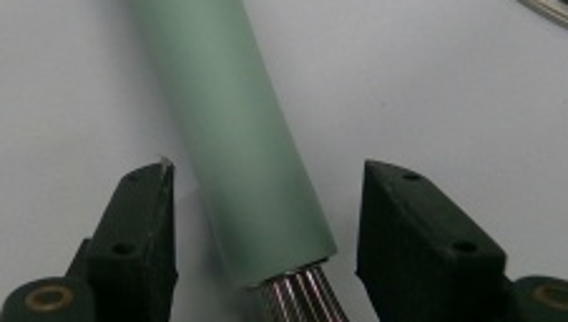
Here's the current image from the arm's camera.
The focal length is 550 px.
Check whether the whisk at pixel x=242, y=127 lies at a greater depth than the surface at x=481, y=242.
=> Yes
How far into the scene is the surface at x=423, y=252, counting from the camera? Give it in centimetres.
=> The camera is 7.7 centimetres from the surface at x=423, y=252.
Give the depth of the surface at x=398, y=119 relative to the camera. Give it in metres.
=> Maybe 0.140 metres.
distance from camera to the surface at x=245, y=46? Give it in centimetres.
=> Its depth is about 11.2 centimetres.
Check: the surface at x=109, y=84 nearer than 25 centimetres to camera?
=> Yes
